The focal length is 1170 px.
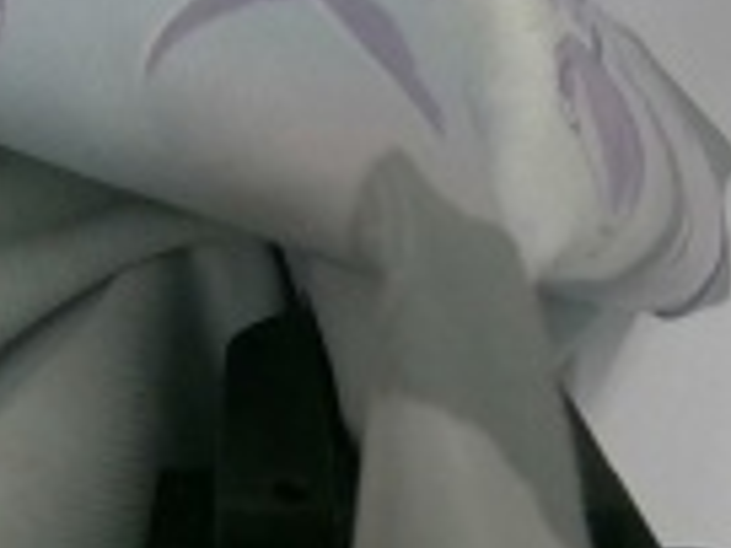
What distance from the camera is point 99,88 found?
91mm

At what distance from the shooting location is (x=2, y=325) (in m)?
0.107

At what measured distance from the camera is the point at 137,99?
9.0cm

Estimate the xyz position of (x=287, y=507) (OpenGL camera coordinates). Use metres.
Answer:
(-0.005, -0.016, -0.079)

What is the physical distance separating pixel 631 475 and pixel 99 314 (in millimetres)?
148

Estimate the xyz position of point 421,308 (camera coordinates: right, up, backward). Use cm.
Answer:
(0.4, -0.2, -8.1)

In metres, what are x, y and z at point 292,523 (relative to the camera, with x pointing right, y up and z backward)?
(-0.005, -0.017, -0.078)

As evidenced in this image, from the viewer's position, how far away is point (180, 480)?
9.5cm

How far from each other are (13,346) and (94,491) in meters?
0.017

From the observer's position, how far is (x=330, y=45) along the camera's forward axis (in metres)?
0.092

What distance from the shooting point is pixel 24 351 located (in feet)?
0.364

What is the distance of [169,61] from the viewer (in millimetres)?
90

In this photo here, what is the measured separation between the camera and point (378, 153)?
0.286ft

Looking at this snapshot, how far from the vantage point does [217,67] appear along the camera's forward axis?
0.090 metres

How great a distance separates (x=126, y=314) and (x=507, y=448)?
47 millimetres
